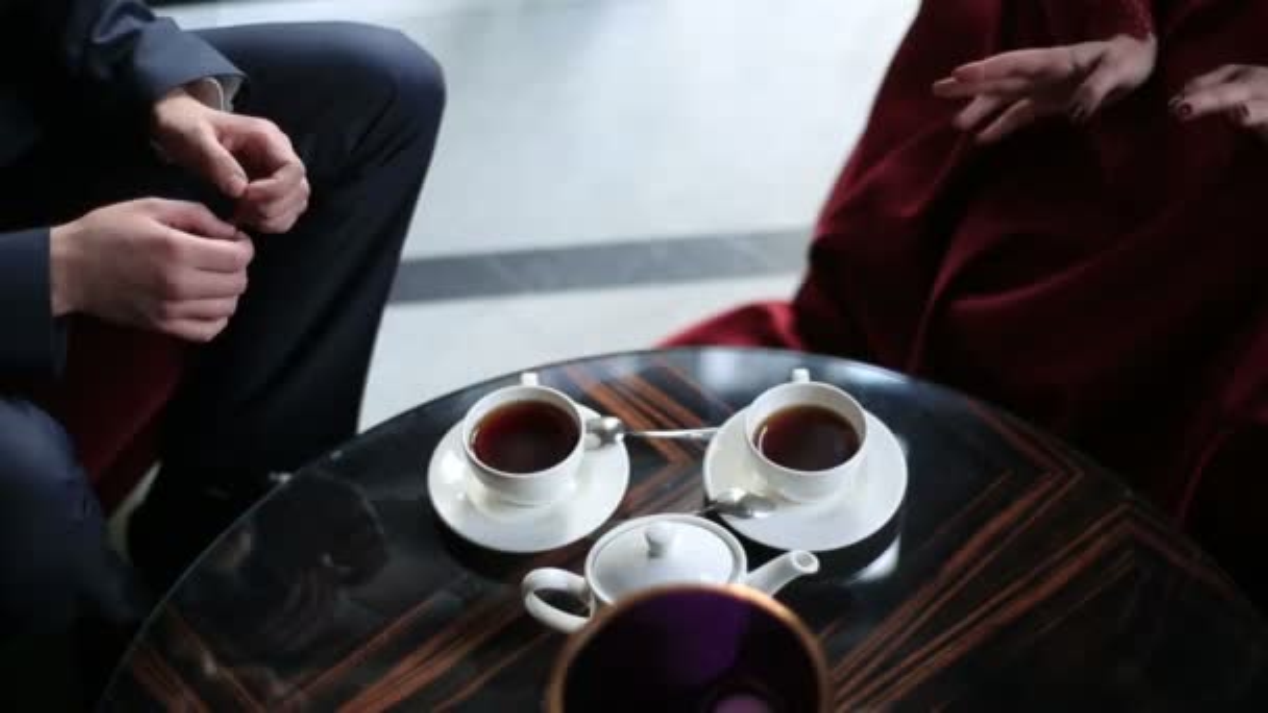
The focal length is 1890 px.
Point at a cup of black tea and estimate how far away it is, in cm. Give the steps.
Location: (806, 438)
Endpoints: (783, 384), (828, 495)
Size in pixels = √((828 - 783)² + (495 - 384)²) = 120 px
Real size ≈ 8.5 cm
Distance from the camera = focal length × real size / size in pixels = 1890 × 8.5 / 120 = 133.9 cm
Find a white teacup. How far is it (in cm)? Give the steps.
Location: (806, 399)
Endpoints: (799, 370), (810, 501)
Size in pixels = √((810 - 799)² + (501 - 370)²) = 131 px
Real size ≈ 9.3 cm
Distance from the camera = focal length × real size / size in pixels = 1890 × 9.3 / 131 = 134.2 cm
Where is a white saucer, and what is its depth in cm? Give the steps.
Location: (518, 518)
Endpoints: (432, 501), (624, 495)
Size in pixels = √((624 - 432)² + (501 - 495)²) = 192 px
Real size ≈ 13.7 cm
Distance from the camera = focal length × real size / size in pixels = 1890 × 13.7 / 192 = 134.9 cm
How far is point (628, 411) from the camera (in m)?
1.430
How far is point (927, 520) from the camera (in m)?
1.345
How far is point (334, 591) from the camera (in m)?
1.329
